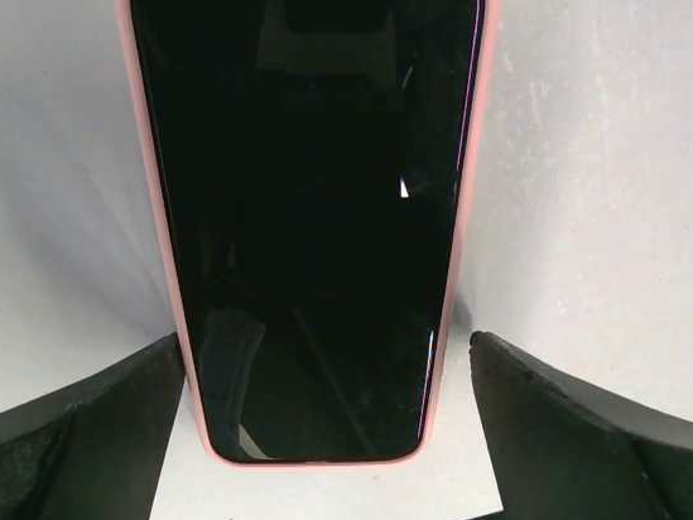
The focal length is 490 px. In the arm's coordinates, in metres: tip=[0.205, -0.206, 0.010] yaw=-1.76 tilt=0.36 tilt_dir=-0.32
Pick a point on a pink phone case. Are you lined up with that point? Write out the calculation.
Pink phone case: pixel (144, 134)
Going straight down, the gripper lands at: (324, 345)
Offset right in the image ≈ -0.039 m
Offset up in the image ≈ 0.066 m
Image right, in the arm's axes = (cos(yaw), sin(yaw)) = (cos(-1.76), sin(-1.76)) = (-0.188, -0.982)
Image up, in the arm's axes = (-sin(yaw), cos(yaw)) = (0.982, -0.188)
Move = offset right × image right + offset up × image up = -0.039 × (-0.188, -0.982) + 0.066 × (0.982, -0.188) = (0.072, 0.026) m
New position = tip + move = (0.205, -0.206) + (0.072, 0.026) = (0.277, -0.180) m
Length of the move = √(0.072² + 0.026²) = 0.077 m
Lined up (within 0.02 m)? 0.077 ≥ 0.02, so no
